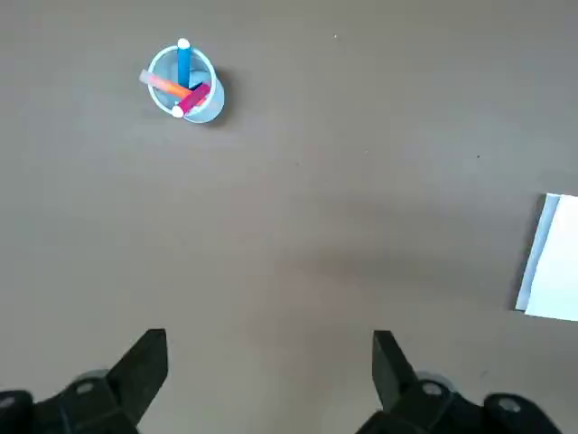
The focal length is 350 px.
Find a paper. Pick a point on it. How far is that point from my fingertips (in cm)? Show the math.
Where the fingertips would meet: at (272, 335), depth: about 15.6 cm
Paper: at (551, 258), depth: about 60.7 cm
Forward = object depth - fingertip depth = 60.7 - 15.6 = 45.1 cm
Right of the fingertips: about 46.5 cm
Down from the fingertips: about 1.3 cm
Total distance = sqrt(forward^2 + right^2 + down^2) = sqrt(45.1^2 + 46.5^2 + 1.3^2) = 64.8 cm
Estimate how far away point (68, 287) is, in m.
0.61
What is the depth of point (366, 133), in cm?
57.2
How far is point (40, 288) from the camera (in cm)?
61.4
